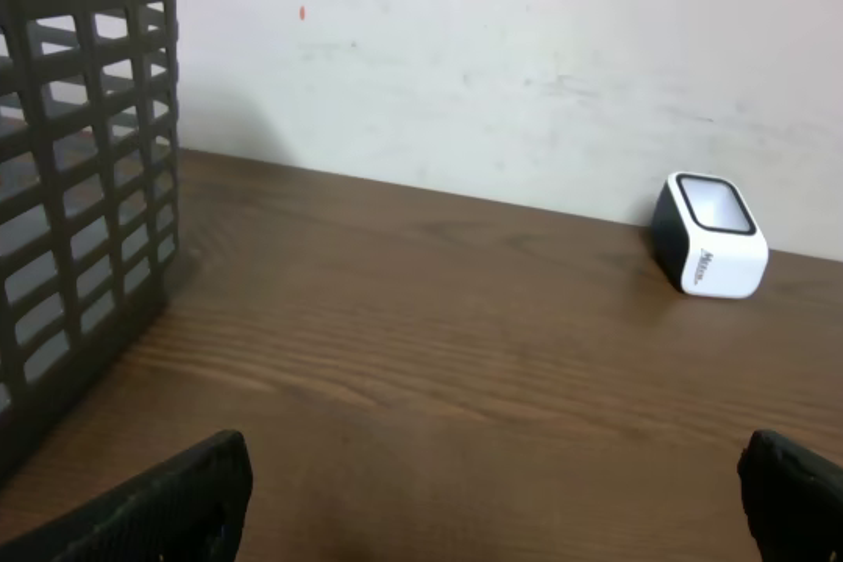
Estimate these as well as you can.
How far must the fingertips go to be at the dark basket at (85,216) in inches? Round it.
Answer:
~10in
